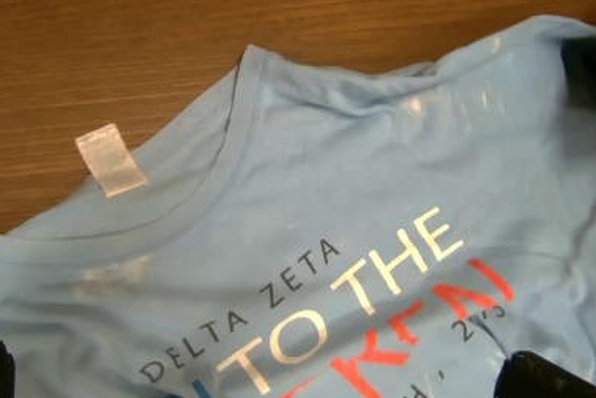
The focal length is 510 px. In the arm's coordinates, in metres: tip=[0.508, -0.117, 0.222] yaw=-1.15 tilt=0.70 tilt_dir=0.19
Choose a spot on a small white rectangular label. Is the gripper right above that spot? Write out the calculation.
Small white rectangular label: at (101, 146)
Spot straight below the gripper: (183, 324)
Gap right in the image ≈ -0.055 m
Gap up in the image ≈ 0.109 m
Image right, in the arm's axes = (cos(yaw), sin(yaw)) = (cos(-1.15), sin(-1.15)) = (0.408, -0.913)
Image up, in the arm's axes = (-sin(yaw), cos(yaw)) = (0.913, 0.408)
Move = gap right × image right + gap up × image up = -0.055 × (0.408, -0.913) + 0.109 × (0.913, 0.408) = (0.077, 0.095) m
Goal = tip + move = (0.508, -0.117) + (0.077, 0.095) = (0.585, -0.022) m
Length of the move = √(0.077² + 0.095²) = 0.122 m
Lined up (within 0.02 m)? 0.122 ≥ 0.02, so no
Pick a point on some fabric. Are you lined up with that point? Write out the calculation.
Fabric: at (262, 315)
Spot straight below the gripper: (183, 324)
Gap right in the image ≈ 0.049 m
Gap up in the image ≈ 0.006 m
Image right, in the arm's axes = (cos(yaw), sin(yaw)) = (cos(-1.15), sin(-1.15)) = (0.408, -0.913)
Image up, in the arm's axes = (-sin(yaw), cos(yaw)) = (0.913, 0.408)
Move = gap right × image right + gap up × image up = 0.049 × (0.408, -0.913) + 0.006 × (0.913, 0.408) = (0.025, -0.042) m
Goal = tip + move = (0.508, -0.117) + (0.025, -0.042) = (0.533, -0.159) m
Length of the move = √(0.025² + (-0.042)²) = 0.049 m
Lined up (within 0.02 m)? 0.049 ≥ 0.02, so no
